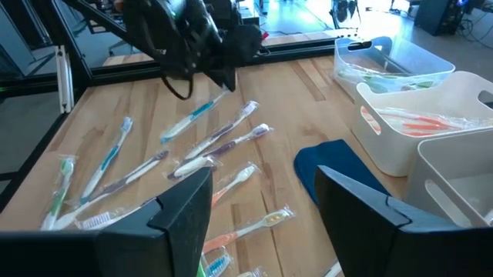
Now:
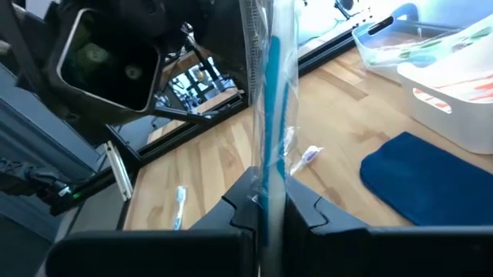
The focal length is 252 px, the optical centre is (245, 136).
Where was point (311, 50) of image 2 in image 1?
[295, 42]
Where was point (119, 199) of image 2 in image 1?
[55, 109]
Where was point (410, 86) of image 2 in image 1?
[360, 104]
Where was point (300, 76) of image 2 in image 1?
[278, 61]
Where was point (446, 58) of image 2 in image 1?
[394, 93]
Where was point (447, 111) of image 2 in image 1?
[378, 135]
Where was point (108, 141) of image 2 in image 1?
[62, 46]
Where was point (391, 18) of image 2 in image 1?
[370, 43]
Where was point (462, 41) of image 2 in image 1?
[410, 85]
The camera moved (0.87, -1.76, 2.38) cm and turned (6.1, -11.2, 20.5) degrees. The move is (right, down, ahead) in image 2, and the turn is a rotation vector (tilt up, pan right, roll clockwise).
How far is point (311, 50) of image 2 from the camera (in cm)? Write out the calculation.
Same point in image 1: (295, 42)
Lens distortion: small
Corrected for the turn = (295, 42) rotated by (-6.1, 11.2, -20.5) degrees = (312, 47)
Shift in y = 47 - 50 = -3 px, too small to triangulate
Estimated depth ≈ 68.6 cm
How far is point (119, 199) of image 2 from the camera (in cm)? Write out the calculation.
Same point in image 1: (55, 109)
Lens distortion: small
Corrected for the turn = (55, 109) rotated by (-6.1, 11.2, -20.5) degrees = (128, 190)
Shift in x = 128 - 119 = 9 px, too small to triangulate
Estimated depth ≈ 59.4 cm
